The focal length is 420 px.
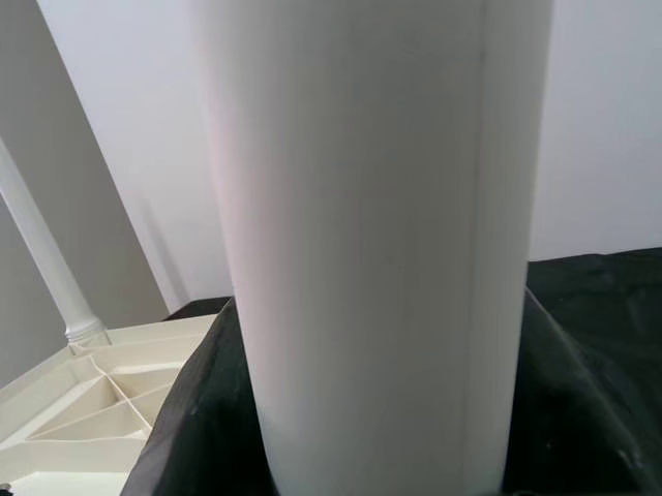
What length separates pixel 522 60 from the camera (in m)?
0.051

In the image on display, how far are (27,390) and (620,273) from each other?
711 mm

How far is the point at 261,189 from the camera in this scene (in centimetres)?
5.6

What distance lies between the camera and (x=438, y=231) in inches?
2.16

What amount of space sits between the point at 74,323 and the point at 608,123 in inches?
28.62

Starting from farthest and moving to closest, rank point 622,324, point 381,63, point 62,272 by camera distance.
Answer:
point 62,272 > point 622,324 > point 381,63

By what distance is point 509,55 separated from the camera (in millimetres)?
50

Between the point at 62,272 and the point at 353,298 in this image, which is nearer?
the point at 353,298

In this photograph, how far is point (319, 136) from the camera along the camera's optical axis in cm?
5.1

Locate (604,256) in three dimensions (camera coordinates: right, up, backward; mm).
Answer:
(322, -16, -489)

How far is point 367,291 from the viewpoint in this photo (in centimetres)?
5.7

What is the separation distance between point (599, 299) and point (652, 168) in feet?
0.488

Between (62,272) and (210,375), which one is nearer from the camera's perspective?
(210,375)

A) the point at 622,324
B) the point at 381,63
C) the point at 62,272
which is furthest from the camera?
the point at 62,272

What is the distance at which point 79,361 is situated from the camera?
0.550 m

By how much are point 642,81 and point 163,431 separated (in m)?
0.528

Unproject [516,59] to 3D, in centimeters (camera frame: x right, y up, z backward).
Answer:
(2.3, 2.2, -5.0)

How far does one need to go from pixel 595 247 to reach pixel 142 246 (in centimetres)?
74.7

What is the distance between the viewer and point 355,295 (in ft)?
0.187

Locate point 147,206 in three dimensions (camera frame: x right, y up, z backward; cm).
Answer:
(-33.5, 6.8, -76.9)

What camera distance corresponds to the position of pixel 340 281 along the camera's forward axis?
0.057 m

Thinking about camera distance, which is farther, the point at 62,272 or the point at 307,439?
the point at 62,272
